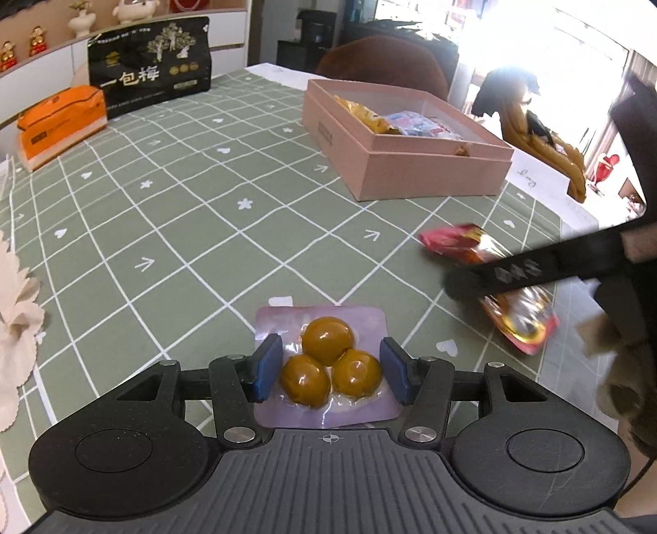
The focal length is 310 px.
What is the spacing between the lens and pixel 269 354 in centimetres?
11.9

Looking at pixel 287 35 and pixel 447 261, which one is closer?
pixel 447 261

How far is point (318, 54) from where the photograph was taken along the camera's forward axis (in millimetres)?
2032

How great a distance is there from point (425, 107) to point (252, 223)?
0.360 metres

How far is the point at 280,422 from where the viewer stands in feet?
0.421

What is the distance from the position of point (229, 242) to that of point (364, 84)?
31.3 cm

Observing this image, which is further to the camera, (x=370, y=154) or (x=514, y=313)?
(x=370, y=154)

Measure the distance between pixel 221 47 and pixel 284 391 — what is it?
159.1cm

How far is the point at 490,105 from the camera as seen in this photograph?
1.771 meters

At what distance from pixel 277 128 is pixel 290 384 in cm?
34.7

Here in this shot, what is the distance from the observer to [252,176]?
11.28 inches

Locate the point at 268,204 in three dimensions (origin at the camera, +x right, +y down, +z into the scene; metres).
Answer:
(-0.051, -0.057, 0.257)

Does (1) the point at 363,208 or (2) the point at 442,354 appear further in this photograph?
(1) the point at 363,208

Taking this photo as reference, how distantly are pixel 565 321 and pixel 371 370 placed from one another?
0.673 feet

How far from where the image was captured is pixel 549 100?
2.708 m

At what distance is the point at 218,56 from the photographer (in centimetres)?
115.5

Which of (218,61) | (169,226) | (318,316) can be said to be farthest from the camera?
(218,61)

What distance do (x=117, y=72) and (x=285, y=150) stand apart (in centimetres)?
37.8

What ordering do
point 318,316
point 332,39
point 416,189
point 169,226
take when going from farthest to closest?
point 332,39
point 416,189
point 169,226
point 318,316

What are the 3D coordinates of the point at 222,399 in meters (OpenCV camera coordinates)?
(-0.028, 0.034, 0.074)

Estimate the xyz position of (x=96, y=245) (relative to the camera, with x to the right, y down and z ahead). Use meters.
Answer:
(-0.190, -0.021, 0.200)

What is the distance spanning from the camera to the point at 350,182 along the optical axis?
286 millimetres

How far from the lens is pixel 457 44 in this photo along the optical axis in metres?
1.607
